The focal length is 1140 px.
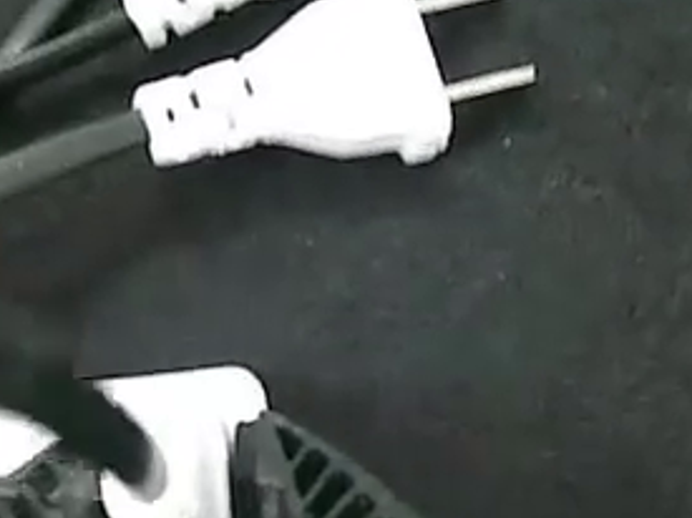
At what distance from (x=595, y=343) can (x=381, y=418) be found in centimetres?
3.0

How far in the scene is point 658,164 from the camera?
15.4 cm

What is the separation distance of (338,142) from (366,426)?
3.7 cm

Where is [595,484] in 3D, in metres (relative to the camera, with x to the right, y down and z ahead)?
(0.032, 0.029, 0.150)

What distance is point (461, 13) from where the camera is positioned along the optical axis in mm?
156

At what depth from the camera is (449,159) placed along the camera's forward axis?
154 millimetres

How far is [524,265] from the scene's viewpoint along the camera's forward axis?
15.3 cm

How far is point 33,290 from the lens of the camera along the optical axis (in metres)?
0.151

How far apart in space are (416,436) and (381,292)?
0.019m

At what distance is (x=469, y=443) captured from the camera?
15.0 cm

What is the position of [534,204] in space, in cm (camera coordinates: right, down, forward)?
(2.5, -0.7, 15.3)

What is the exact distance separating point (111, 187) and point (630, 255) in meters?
0.069

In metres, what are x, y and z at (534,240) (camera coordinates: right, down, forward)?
(0.025, -0.002, 0.153)

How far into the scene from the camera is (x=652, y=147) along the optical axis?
15.4 centimetres

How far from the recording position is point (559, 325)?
152 millimetres

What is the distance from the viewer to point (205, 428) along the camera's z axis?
123 mm

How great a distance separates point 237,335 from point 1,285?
33 mm
